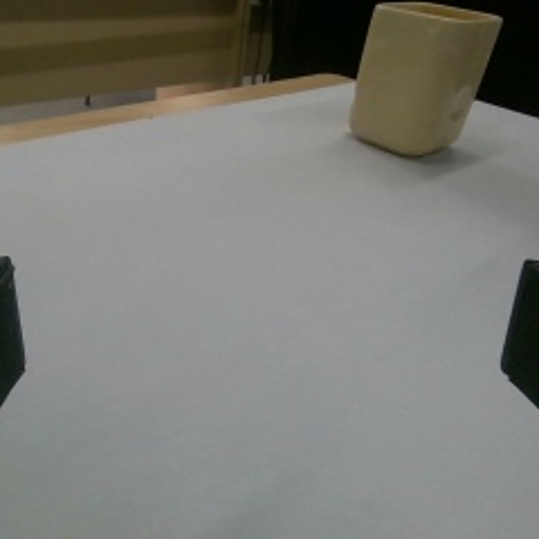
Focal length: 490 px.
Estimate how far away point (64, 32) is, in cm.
150.5
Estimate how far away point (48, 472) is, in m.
0.17
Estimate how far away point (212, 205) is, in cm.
33.0
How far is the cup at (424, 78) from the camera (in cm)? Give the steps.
Actual size ≈ 9.8 cm
Endpoints: (360, 63), (475, 91)
Size in the image = √((475 - 360)² + (91 - 63)²) = 118 px
Distance = focal length × actual size / size in the image = 490 × 9.8 / 118 = 40.7 cm
